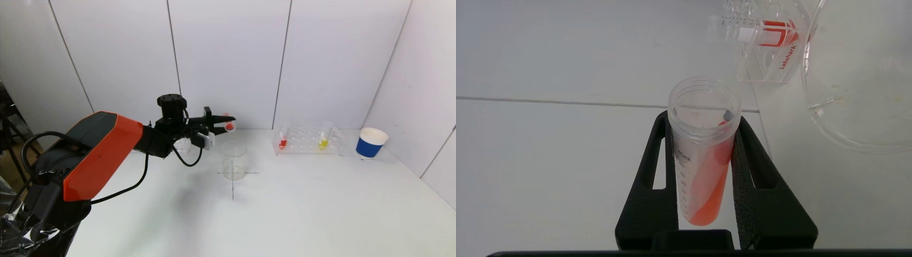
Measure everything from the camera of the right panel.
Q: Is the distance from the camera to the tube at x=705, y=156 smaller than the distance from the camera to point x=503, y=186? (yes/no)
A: yes
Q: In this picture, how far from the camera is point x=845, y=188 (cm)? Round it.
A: Depth: 24 cm.
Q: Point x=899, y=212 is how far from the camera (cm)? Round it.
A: Its depth is about 18 cm.
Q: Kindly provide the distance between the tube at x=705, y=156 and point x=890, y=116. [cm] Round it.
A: It comes to 18 cm.
